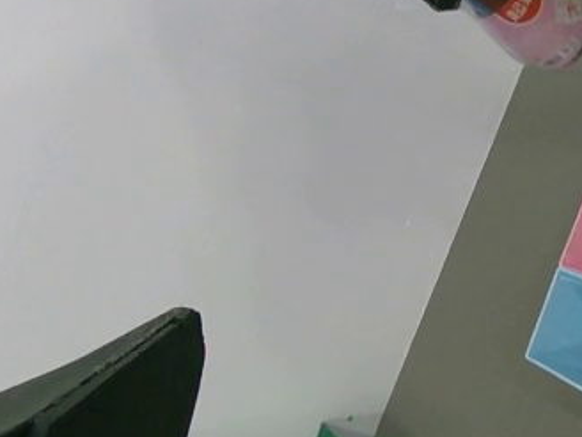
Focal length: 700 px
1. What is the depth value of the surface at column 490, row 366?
The distance from the camera to the surface at column 490, row 366 is 64.2 centimeters.
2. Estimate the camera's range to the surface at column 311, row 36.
The estimated depth of the surface at column 311, row 36 from the camera is 69.4 centimeters.
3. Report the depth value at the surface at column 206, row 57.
From the lens, the surface at column 206, row 57 is about 66.8 centimeters away.
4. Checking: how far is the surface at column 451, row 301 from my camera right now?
From the lens, the surface at column 451, row 301 is about 73.7 centimeters away.
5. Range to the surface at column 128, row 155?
Relative to the camera, the surface at column 128, row 155 sits at a depth of 66.1 centimeters.
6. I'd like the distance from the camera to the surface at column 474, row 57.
The camera's distance to the surface at column 474, row 57 comes out to 75.1 centimeters.
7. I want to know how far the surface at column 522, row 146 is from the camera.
The surface at column 522, row 146 is at a depth of 71.8 centimeters.
